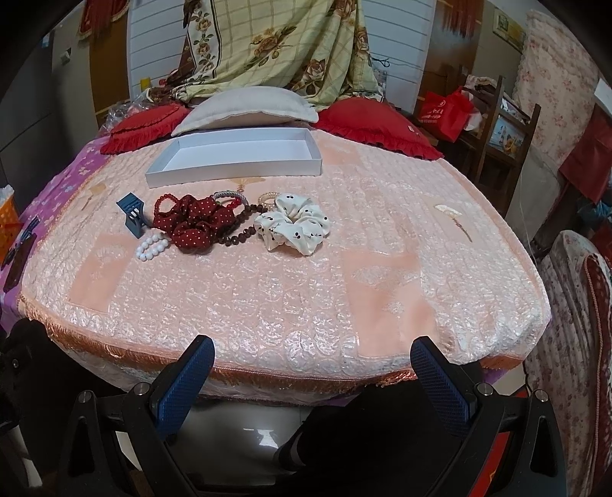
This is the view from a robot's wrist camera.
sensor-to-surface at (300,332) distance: 21.4 centimetres
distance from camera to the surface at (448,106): 85.1 centimetres
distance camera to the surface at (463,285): 26.6 centimetres
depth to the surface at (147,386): 6.2 centimetres
